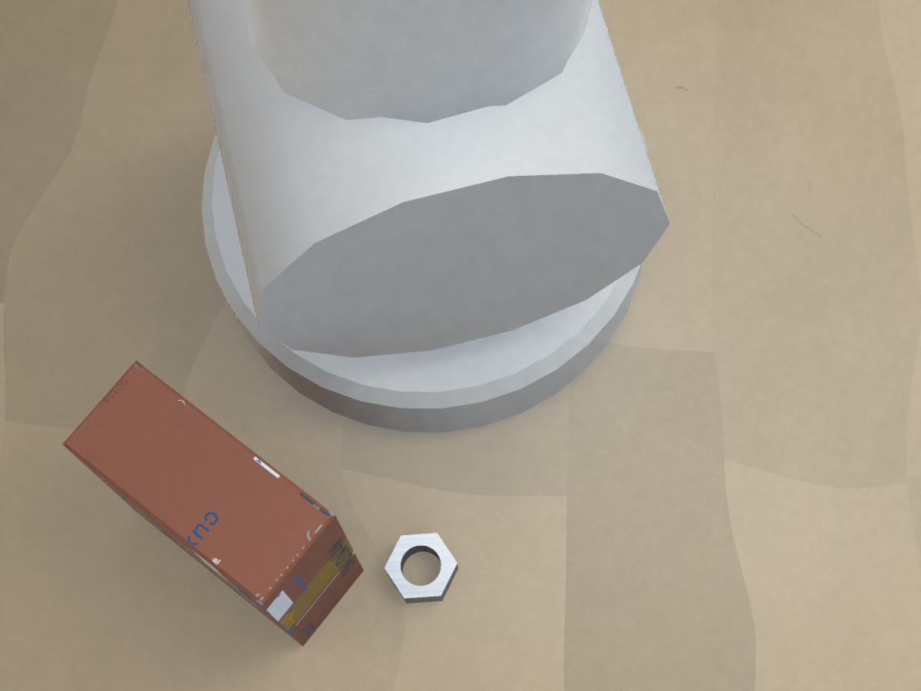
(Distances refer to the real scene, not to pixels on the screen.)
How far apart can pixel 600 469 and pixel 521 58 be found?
0.183m

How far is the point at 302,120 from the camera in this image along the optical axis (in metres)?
0.354

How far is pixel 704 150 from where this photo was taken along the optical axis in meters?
0.513

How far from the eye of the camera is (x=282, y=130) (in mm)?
358

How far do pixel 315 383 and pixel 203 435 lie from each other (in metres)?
0.063

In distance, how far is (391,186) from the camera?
0.340 m

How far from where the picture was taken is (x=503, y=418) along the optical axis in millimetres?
479

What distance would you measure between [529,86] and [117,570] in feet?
0.716

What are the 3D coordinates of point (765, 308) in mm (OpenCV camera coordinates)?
(99, -12, 494)

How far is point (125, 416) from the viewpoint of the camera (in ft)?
1.322

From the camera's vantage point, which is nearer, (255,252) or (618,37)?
(255,252)

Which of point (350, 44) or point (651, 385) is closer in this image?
point (350, 44)

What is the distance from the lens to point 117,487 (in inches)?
15.65

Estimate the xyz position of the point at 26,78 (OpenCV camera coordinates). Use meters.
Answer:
(-0.151, -0.093, 0.529)

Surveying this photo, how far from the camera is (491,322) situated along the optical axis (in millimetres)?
428

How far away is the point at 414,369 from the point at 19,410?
0.135 metres
